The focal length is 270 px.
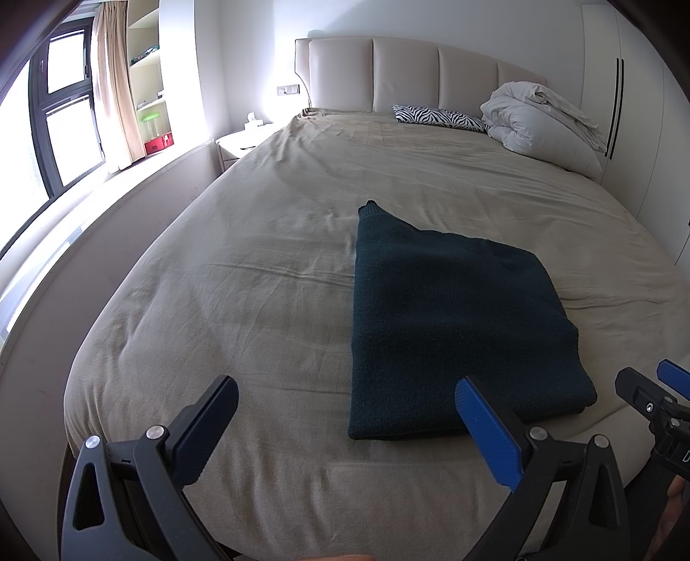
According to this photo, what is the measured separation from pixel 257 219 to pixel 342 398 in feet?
1.14

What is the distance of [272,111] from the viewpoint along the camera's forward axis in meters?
1.70

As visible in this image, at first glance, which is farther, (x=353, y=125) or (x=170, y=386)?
(x=353, y=125)

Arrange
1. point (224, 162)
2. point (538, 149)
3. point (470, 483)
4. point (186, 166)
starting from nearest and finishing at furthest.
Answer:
point (470, 483) < point (538, 149) < point (186, 166) < point (224, 162)

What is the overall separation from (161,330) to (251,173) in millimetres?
506

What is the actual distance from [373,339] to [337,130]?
1.13 metres

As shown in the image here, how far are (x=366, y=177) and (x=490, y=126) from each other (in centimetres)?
133.2

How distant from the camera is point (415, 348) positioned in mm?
203

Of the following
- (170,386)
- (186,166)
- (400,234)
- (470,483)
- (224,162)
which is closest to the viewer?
(470,483)

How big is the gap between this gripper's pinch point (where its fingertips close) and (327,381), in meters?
0.10

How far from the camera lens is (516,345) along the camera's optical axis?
0.20m

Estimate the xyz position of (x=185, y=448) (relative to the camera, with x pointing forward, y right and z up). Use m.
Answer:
(0.062, -0.049, -0.045)

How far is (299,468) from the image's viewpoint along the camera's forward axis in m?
0.17

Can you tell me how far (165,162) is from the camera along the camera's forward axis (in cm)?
113.3

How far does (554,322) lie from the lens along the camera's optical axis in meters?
0.21

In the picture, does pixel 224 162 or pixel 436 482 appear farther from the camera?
pixel 224 162

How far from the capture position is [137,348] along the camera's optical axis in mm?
242

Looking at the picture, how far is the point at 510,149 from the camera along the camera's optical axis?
39.42 inches

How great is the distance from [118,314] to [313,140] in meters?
0.87

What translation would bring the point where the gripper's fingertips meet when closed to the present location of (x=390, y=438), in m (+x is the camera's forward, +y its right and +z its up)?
(0.059, 0.037, -0.074)

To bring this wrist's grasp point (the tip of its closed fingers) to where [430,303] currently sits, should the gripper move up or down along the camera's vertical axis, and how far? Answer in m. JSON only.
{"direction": "up", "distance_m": 0.032}

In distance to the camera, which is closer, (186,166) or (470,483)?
(470,483)

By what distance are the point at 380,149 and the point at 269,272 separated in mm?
657

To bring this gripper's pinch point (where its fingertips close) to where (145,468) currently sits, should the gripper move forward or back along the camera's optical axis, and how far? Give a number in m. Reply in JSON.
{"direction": "back", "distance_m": 0.085}

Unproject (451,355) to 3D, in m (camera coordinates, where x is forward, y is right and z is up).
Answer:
(0.196, 0.084, -0.044)

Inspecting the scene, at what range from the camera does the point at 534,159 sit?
0.94 m

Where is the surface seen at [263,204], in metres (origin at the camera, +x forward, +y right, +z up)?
(0.474, -0.155, 0.184)
